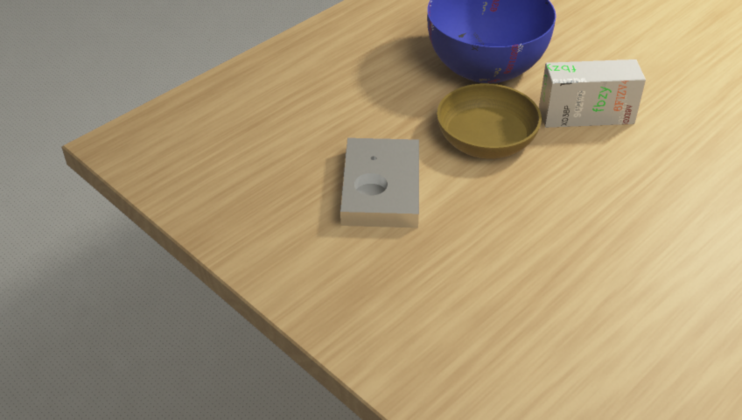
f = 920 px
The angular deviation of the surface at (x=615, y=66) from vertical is 90°.
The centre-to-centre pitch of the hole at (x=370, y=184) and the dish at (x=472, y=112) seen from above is 0.167 metres.
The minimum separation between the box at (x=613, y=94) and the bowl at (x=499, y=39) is 0.027 metres.
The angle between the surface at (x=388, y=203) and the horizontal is 0°.
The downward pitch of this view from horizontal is 44°.
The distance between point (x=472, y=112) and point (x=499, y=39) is 0.150 metres.
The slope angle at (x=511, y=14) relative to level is 67°.
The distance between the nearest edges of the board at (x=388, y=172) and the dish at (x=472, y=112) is 0.028 metres.
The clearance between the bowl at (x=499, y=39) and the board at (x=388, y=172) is 0.121 metres.
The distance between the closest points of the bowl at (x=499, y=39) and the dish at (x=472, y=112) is 0.012 metres.
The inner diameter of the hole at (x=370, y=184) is 0.034 metres.
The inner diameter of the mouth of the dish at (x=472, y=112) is 0.108 metres.
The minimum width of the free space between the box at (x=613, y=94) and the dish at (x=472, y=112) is 0.010 metres.
